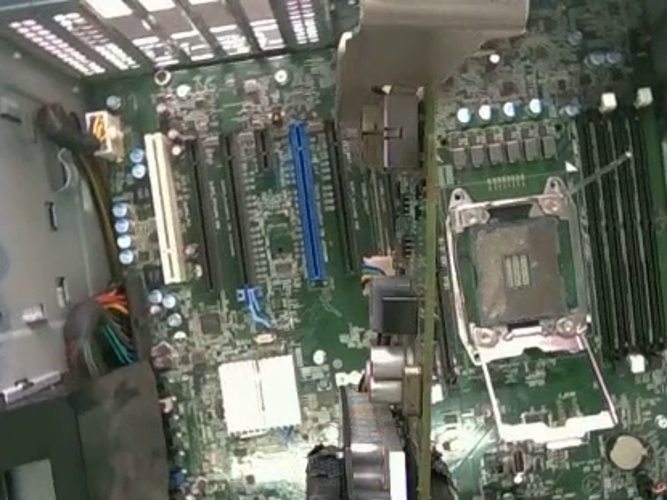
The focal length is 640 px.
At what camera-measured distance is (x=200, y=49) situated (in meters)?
0.353

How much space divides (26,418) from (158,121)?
0.194m

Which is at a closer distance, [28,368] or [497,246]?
[28,368]

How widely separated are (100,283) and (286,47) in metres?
0.171

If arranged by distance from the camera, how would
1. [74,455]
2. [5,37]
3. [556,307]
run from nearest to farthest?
[74,455] → [5,37] → [556,307]

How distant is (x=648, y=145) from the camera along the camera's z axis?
0.363 meters

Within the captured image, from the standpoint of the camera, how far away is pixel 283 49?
1.205ft

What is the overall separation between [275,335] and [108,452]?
0.120m

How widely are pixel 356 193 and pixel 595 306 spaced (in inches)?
6.05

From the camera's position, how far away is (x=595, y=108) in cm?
36.1

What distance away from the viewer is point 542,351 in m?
0.362

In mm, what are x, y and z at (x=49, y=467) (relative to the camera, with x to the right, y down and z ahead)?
(-114, 87, 249)

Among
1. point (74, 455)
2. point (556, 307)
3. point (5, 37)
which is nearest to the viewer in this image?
point (74, 455)

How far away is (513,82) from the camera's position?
36.8cm

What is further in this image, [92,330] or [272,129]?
[272,129]

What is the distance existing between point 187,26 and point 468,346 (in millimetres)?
230

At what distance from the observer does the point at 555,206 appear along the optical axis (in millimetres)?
363

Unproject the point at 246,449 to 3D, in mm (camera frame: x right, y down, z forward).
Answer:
(-52, 119, 372)

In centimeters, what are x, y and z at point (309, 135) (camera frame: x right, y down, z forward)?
(-1.4, -6.6, 37.2)

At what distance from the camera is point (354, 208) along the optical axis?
36.9cm

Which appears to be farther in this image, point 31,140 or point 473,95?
point 473,95

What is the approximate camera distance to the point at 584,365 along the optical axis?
0.363 metres

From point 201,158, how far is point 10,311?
143 mm
